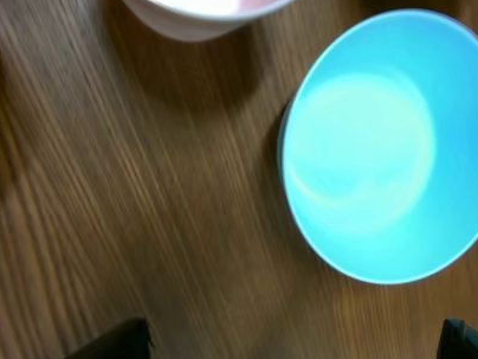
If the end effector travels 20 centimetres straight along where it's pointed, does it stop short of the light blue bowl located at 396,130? no
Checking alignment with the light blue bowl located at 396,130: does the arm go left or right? right
